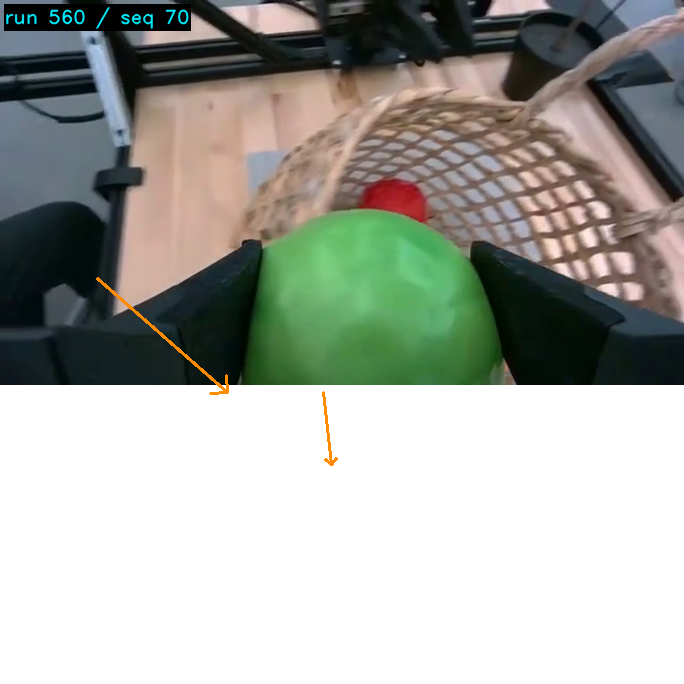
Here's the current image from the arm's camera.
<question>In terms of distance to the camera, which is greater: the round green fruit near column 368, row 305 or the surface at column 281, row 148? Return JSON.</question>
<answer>{"result": "surface at column 281, row 148"}</answer>
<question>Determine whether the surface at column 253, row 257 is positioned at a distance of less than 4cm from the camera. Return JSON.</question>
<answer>{"result": false}</answer>
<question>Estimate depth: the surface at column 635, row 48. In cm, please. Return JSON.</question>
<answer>{"result_cm": 18.0}</answer>
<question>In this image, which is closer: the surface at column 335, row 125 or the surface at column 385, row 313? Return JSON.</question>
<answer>{"result": "surface at column 385, row 313"}</answer>
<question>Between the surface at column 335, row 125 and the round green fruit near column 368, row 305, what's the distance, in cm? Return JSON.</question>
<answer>{"result_cm": 17.6}</answer>
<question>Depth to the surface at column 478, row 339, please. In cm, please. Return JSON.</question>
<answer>{"result_cm": 8.0}</answer>
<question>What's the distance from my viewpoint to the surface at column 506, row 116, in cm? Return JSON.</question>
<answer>{"result_cm": 27.1}</answer>
